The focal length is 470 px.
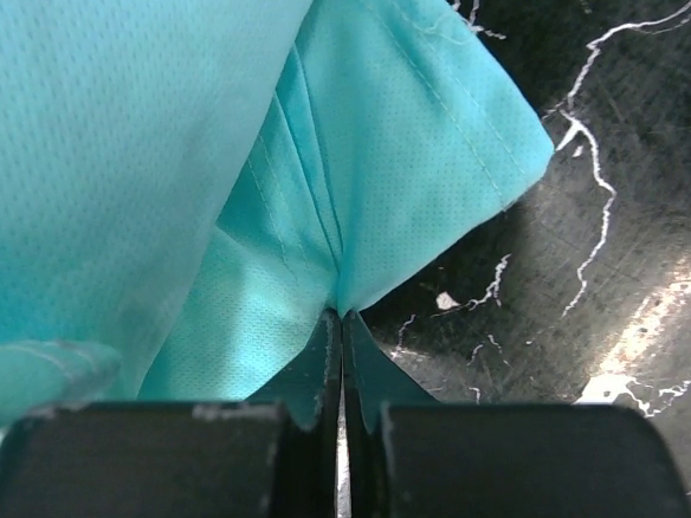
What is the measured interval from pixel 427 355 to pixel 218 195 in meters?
0.082

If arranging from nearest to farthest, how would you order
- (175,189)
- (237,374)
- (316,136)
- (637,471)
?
(637,471), (175,189), (316,136), (237,374)

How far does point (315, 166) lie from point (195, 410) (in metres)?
0.101

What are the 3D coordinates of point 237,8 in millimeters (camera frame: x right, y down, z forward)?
(-22, -50, 92)

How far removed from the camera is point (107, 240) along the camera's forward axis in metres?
0.091

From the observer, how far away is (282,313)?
0.141m

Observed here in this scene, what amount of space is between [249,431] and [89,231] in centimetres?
6.9

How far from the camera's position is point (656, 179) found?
119mm

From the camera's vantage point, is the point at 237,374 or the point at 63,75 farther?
the point at 237,374

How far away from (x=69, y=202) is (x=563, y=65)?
11.6 centimetres

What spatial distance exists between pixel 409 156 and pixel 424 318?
0.053 meters

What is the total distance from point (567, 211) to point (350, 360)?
7.4 cm

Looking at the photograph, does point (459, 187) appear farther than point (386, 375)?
Yes

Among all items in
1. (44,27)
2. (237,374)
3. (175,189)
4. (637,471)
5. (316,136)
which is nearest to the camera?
(637,471)

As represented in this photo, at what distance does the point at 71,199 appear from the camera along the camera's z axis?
82mm

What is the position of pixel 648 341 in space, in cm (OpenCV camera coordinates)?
(8.8, 2.4, 13.2)

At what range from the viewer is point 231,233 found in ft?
0.445

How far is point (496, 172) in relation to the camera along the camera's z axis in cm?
11.6

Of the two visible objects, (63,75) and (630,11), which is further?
(630,11)

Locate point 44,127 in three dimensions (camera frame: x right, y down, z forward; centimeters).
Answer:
(-4.9, -2.2, 7.5)

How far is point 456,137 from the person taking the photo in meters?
0.116

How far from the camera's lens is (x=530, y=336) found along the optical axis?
0.458 ft

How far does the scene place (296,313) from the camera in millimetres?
141
